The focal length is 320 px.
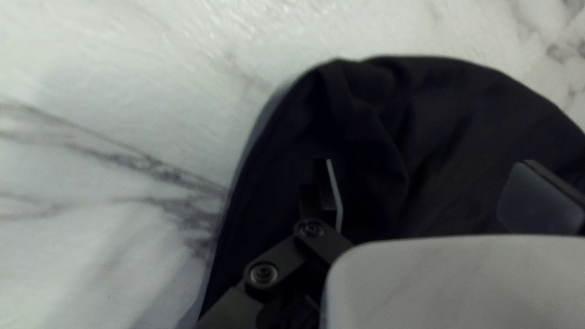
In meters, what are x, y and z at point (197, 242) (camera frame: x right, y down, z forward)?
(-0.050, 0.044, 0.188)

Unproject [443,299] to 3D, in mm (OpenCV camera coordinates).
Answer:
(33, 27, 66)

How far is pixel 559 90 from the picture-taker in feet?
0.985

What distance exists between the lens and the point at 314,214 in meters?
0.119

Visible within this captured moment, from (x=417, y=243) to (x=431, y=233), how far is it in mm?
181

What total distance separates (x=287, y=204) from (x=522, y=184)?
0.113 metres

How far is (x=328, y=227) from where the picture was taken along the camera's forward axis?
10.6 cm

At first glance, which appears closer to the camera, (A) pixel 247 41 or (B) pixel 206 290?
(A) pixel 247 41

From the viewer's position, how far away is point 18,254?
0.458ft

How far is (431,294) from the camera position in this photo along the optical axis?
2.63 inches

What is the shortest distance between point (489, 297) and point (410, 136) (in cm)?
14.6

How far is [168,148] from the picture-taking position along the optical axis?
0.146 meters

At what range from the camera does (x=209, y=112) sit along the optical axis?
14.5 cm

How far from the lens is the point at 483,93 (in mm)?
226

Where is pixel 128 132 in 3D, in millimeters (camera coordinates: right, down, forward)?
(-64, -14, 133)

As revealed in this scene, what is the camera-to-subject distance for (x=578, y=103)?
339 mm

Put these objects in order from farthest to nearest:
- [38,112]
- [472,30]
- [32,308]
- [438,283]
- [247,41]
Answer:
1. [472,30]
2. [32,308]
3. [247,41]
4. [38,112]
5. [438,283]

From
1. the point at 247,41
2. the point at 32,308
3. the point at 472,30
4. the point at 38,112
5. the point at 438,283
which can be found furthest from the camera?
the point at 472,30

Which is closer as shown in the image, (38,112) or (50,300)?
(38,112)

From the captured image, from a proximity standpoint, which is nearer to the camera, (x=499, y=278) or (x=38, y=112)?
(x=499, y=278)

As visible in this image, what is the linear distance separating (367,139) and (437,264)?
0.371ft

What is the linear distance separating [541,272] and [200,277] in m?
0.183

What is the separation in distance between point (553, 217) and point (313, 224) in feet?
0.302
